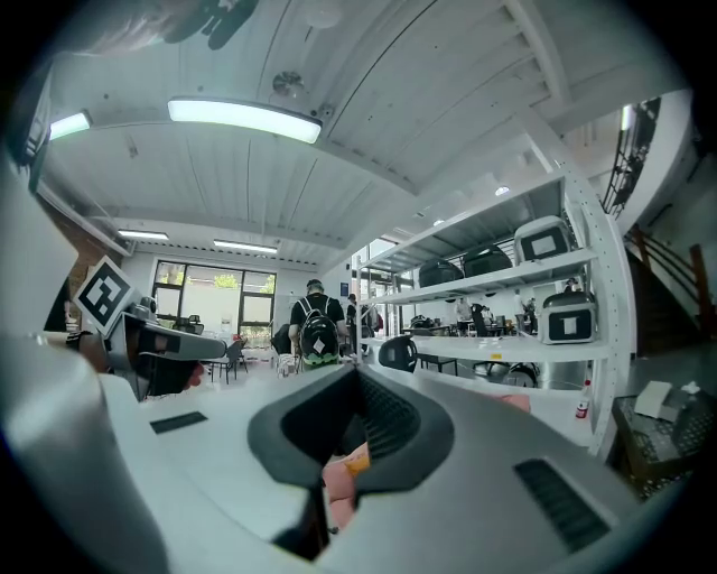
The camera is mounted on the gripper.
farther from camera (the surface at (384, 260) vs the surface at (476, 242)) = surface at (384, 260)
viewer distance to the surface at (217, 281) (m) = 4.0
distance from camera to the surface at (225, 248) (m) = 3.8
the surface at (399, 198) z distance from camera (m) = 2.2
